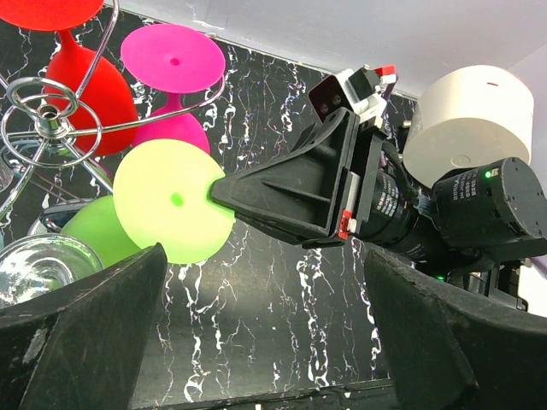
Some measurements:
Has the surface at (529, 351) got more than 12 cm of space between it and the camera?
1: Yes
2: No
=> 2
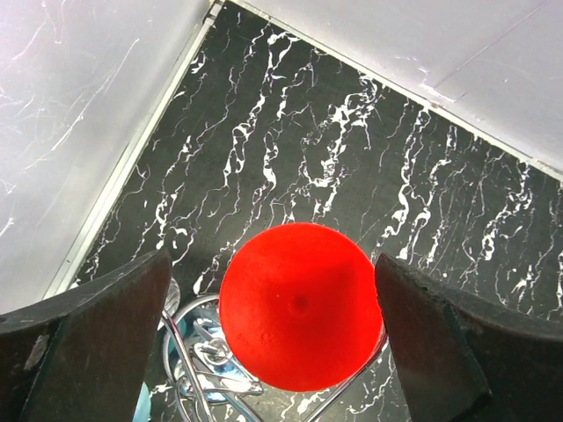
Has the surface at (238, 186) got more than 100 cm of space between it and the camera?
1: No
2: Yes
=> 1
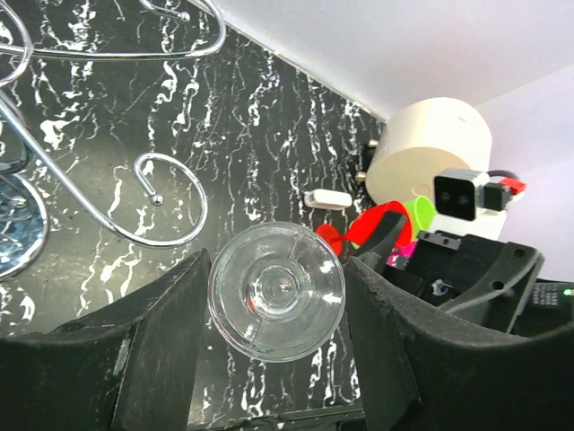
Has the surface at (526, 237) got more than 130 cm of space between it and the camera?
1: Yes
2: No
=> 2
